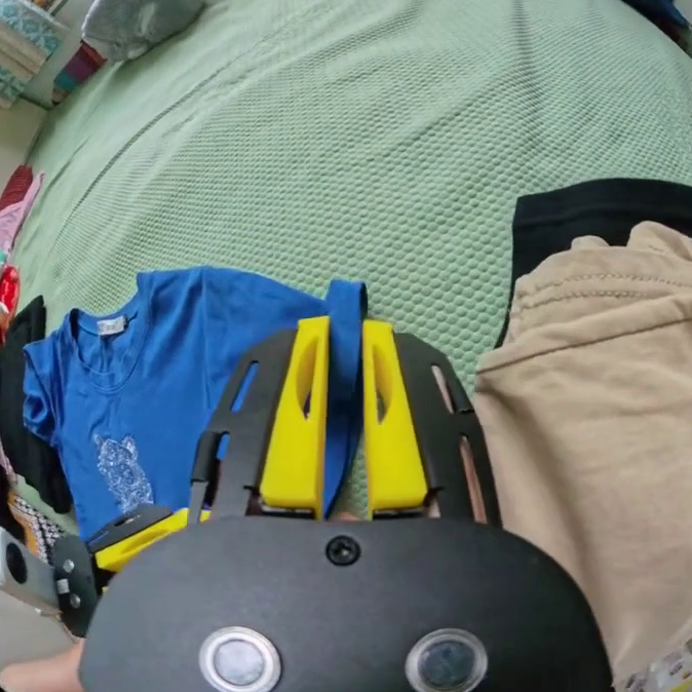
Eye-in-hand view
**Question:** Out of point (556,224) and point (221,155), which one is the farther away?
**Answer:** point (221,155)

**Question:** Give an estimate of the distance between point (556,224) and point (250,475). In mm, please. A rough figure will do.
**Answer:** approx. 163 mm

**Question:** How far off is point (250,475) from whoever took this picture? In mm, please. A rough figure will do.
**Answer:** approx. 64 mm

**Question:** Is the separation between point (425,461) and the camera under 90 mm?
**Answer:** yes

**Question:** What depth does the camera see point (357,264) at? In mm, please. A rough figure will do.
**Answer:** approx. 184 mm

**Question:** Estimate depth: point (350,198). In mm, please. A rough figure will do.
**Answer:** approx. 189 mm

